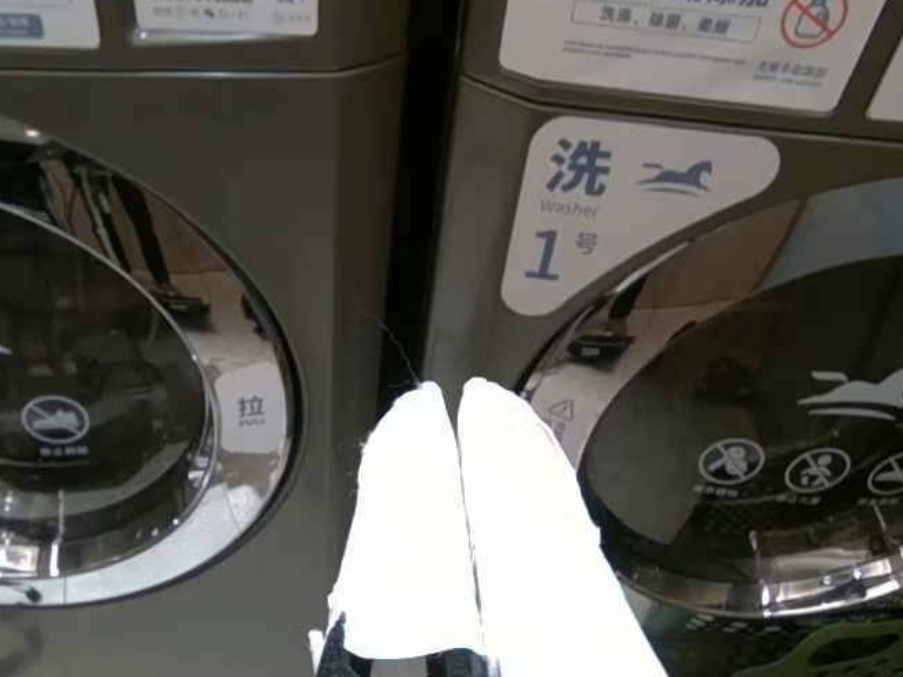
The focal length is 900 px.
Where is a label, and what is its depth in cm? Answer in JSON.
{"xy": [735, 26], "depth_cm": 47.5}
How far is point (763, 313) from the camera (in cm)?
63.0
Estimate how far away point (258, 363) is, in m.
0.697
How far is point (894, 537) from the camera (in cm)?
82.2
